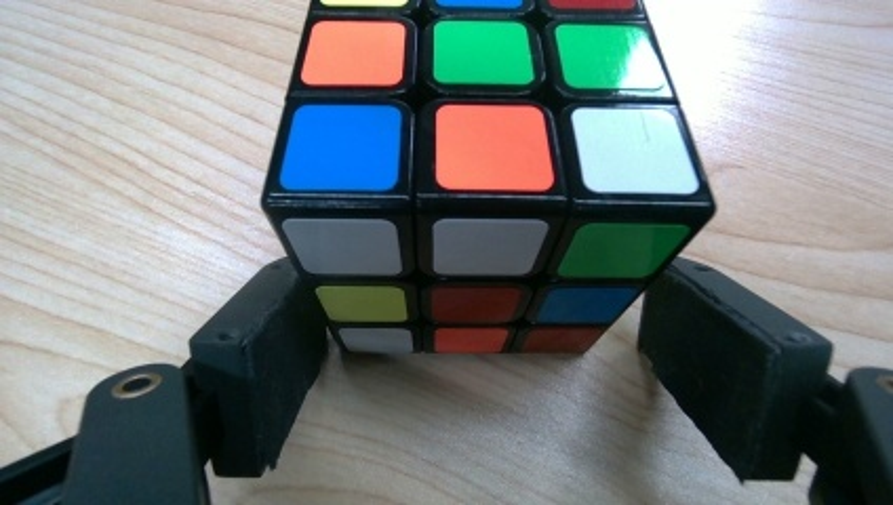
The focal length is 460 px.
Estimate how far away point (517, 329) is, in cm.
8.0
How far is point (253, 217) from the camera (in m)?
0.122
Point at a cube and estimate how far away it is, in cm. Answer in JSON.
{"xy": [485, 179], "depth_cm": 5.1}
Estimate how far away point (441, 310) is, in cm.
7.3
